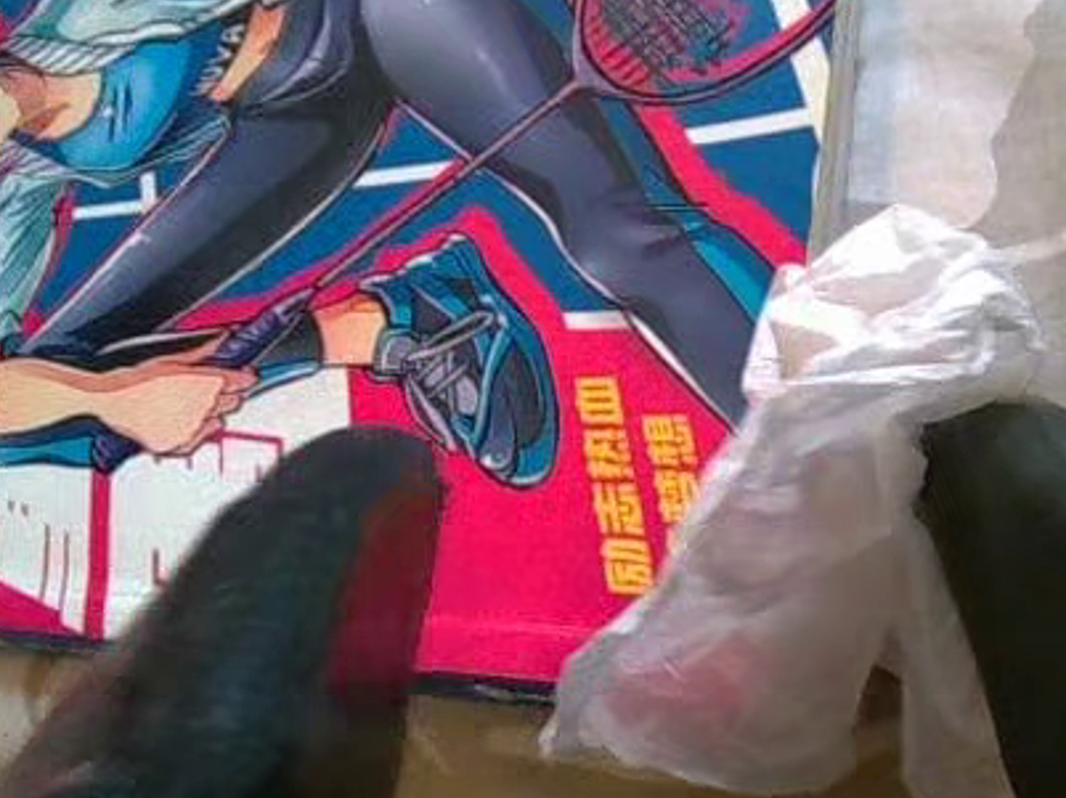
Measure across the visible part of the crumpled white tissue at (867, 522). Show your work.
True size ≈ 6.1 cm
Edge pixels: (795, 792), (948, 223)
Apparent size = √((948 − 795)² + (792 − 223)²) = 589 px
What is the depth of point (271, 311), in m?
0.16
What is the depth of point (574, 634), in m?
0.12
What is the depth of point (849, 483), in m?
0.10
